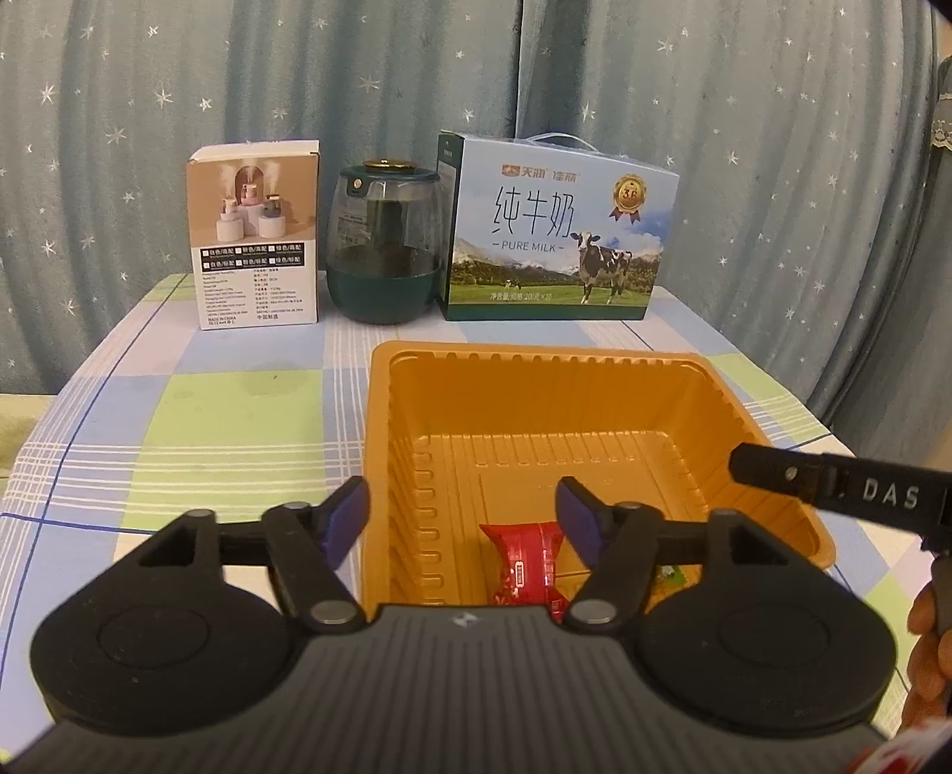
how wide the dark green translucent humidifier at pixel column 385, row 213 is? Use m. 0.114
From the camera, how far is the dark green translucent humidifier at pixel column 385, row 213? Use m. 0.405
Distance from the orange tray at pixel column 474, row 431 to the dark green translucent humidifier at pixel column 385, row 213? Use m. 0.227
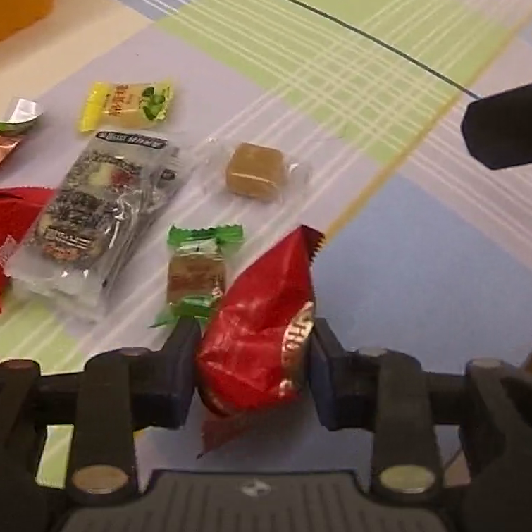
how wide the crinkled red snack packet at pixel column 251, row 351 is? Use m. 0.025
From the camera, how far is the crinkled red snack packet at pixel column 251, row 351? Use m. 0.129
